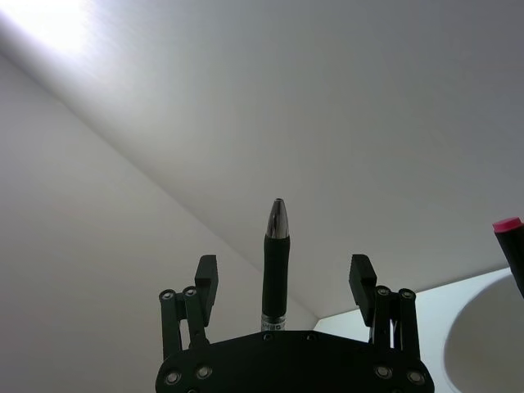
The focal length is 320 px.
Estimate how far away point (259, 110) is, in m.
0.480
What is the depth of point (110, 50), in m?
0.621
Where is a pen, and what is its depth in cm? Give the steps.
Location: (277, 262)
Edges: (264, 260), (288, 261)
Size in pixels = √((288 - 264)² + (261 - 260)²) = 24 px
True size ≈ 1.1 cm
Depth = focal length · true size / size in pixels = 320 · 1.1 / 24 = 14.7 cm
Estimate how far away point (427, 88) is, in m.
0.316
